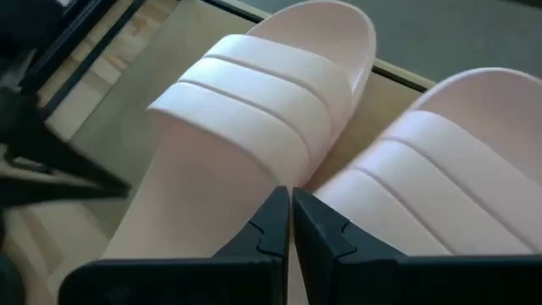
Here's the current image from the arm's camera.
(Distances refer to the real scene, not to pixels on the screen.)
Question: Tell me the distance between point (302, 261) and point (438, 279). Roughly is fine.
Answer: Roughly 6 cm

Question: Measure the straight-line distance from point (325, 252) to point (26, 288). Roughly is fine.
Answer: Roughly 48 cm

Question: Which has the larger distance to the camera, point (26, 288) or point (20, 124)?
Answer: Point (26, 288)

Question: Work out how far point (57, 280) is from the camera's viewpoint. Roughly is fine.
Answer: Roughly 36 cm

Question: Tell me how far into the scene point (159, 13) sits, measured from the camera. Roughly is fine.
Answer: Roughly 49 cm

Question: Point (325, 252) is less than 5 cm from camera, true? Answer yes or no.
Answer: No

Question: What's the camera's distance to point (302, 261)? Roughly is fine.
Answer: Roughly 9 cm

